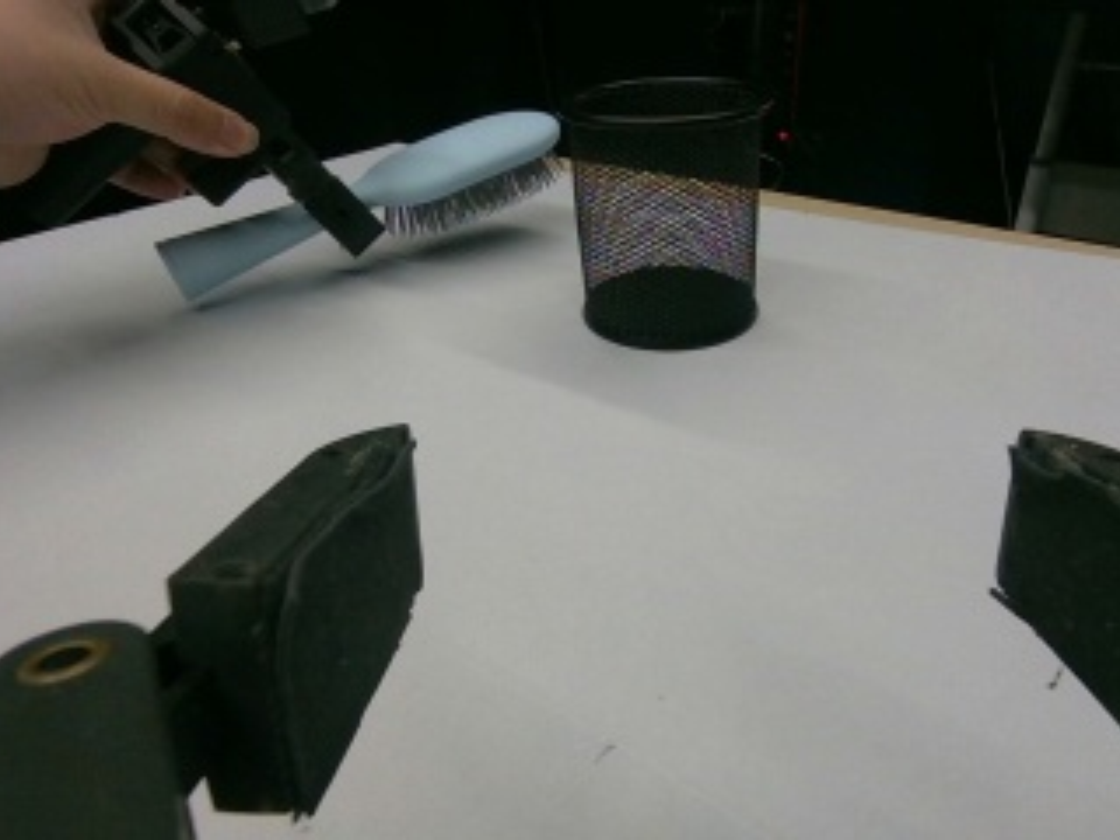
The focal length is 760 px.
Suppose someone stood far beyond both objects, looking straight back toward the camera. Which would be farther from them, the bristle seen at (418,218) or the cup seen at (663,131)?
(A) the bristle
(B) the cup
B
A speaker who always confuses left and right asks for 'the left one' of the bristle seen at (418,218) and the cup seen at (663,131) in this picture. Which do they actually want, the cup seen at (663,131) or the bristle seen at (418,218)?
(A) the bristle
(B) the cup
B
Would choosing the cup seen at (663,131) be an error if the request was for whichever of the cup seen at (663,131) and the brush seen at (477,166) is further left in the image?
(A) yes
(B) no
A
